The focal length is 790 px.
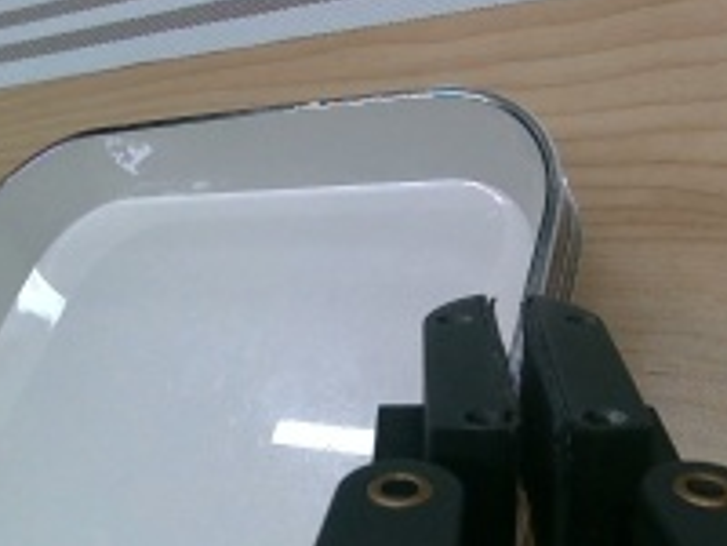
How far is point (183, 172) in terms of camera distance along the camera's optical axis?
20.1 cm

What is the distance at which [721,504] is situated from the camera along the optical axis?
0.208 feet

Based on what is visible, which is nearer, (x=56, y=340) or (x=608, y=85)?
(x=608, y=85)

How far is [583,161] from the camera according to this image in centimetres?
16.7

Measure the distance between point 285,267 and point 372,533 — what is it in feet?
0.40

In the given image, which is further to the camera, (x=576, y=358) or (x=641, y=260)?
(x=641, y=260)

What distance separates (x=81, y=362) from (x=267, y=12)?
12.8cm

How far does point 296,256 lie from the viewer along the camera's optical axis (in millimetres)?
180

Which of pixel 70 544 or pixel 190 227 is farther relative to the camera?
pixel 190 227

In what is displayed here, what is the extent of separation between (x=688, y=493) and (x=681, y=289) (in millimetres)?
82

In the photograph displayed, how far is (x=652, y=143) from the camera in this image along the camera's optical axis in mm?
161

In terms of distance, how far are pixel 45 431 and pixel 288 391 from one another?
0.06 m

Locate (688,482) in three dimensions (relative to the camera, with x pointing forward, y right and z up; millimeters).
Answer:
(67, 29, -19)

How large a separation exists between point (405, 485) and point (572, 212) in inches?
2.81

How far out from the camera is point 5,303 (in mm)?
210

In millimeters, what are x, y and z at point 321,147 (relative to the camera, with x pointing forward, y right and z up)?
(178, -9, 27)

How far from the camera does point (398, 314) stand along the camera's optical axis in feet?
0.52

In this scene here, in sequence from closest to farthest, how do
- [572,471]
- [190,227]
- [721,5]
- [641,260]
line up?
[572,471] < [641,260] < [721,5] < [190,227]

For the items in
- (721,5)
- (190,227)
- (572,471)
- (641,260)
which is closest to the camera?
(572,471)

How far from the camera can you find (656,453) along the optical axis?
7.4 cm

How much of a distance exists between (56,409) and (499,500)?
142 millimetres

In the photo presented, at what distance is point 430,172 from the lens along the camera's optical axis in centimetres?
17.0

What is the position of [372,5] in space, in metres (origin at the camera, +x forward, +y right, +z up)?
(0.236, 0.003, 0.078)
